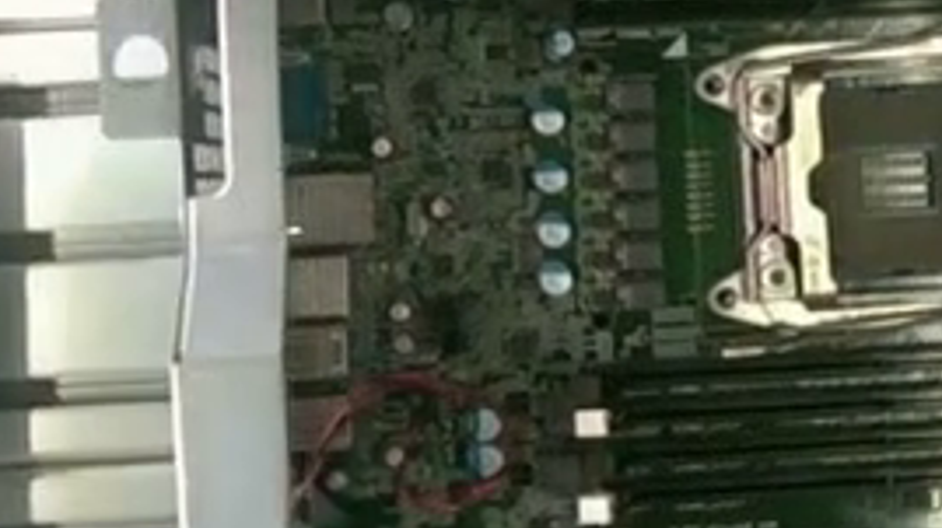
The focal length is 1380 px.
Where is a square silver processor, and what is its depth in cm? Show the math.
Position in the image: (898, 173)
Edge pixels: (887, 40), (901, 322)
Size in pixels = √((901 − 887)² + (322 − 40)²) = 282 px
Real size ≈ 7.5 cm
Depth = focal length × real size / size in pixels = 1380 × 7.5 / 282 = 36.7 cm
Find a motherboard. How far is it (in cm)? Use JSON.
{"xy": [789, 215], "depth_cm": 35.8}
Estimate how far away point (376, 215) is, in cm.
36.1
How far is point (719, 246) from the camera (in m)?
0.364
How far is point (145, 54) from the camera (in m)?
0.227
